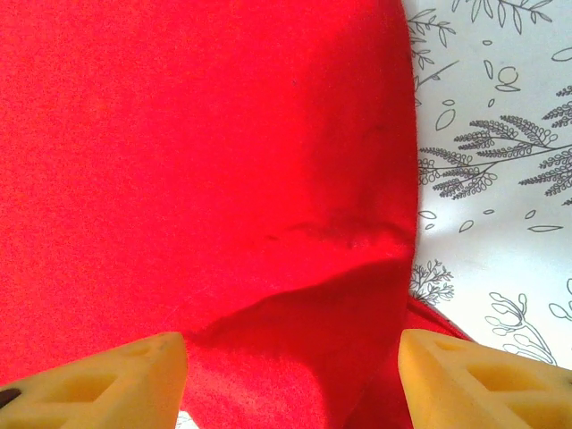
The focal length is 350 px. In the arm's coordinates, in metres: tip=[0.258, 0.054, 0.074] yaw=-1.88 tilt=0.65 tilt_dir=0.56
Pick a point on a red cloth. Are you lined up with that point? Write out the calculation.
Red cloth: at (207, 160)
Spot straight below the gripper: (364, 294)
Offset right in the picture: about -0.080 m
Offset up in the picture: about 0.062 m
Picture right, in the arm's axes = (cos(yaw), sin(yaw)) = (cos(-1.88), sin(-1.88)) = (-0.304, -0.953)
Picture up, in the arm's axes = (-sin(yaw), cos(yaw)) = (0.953, -0.304)
Move = offset right * picture right + offset up * picture up = -0.080 * (-0.304, -0.953) + 0.062 * (0.953, -0.304) = (0.083, 0.057) m
Target = tip + move = (0.258, 0.054) + (0.083, 0.057) = (0.341, 0.111) m
Length of the move = sqrt(0.083^2 + 0.057^2) = 0.101 m
Lined up (within 0.02 m)? 0.101 >= 0.02, so no
